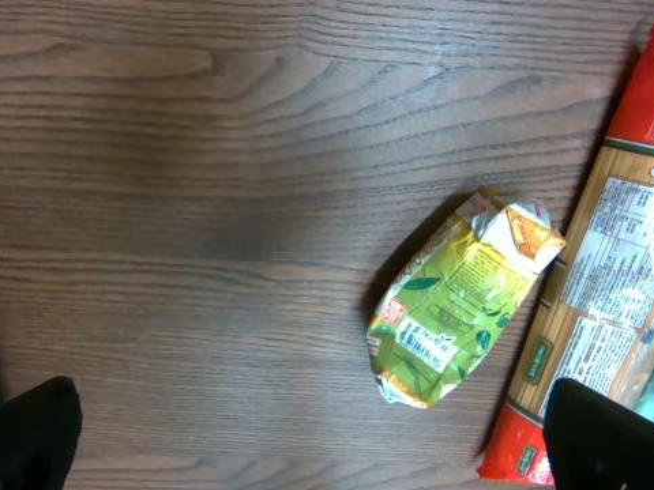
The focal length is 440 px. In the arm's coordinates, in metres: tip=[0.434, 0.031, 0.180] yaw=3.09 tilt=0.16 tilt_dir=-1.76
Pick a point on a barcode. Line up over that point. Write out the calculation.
Barcode: pixel (432, 347)
Going straight down, the gripper lands at: (298, 210)
Error right in the picture ≈ 0.080 m
Error up in the picture ≈ -0.074 m
Picture right, in the arm's axes = (cos(yaw), sin(yaw)) = (cos(3.09), sin(3.09)) = (-0.999, 0.052)
Picture up, in the arm's axes = (-sin(yaw), cos(yaw)) = (-0.052, -0.999)
Move = error right · picture right + error up · picture up = 0.080 · (-0.999, 0.052) + (-0.074) · (-0.052, -0.999) = (-0.076, 0.078) m
Target = tip + move = (0.434, 0.031) + (-0.076, 0.078) = (0.358, 0.109) m
Distance to move = √((-0.076)² + 0.078²) = 0.109 m
Lined up to begin with (within 0.02 m)? 0.109 ≥ 0.02, so no
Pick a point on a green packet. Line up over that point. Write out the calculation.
Green packet: pixel (459, 287)
Going straight down, the gripper lands at: (298, 210)
Error right in the picture ≈ 0.089 m
Error up in the picture ≈ -0.032 m
Picture right, in the arm's axes = (cos(yaw), sin(yaw)) = (cos(3.09), sin(3.09)) = (-0.999, 0.052)
Picture up, in the arm's axes = (-sin(yaw), cos(yaw)) = (-0.052, -0.999)
Move = error right · picture right + error up · picture up = 0.089 · (-0.999, 0.052) + (-0.032) · (-0.052, -0.999) = (-0.087, 0.037) m
Target = tip + move = (0.434, 0.031) + (-0.087, 0.037) = (0.347, 0.068) m
Distance to move = √((-0.087)² + 0.037²) = 0.095 m
Lined up to begin with (within 0.02 m)? 0.095 ≥ 0.02, so no
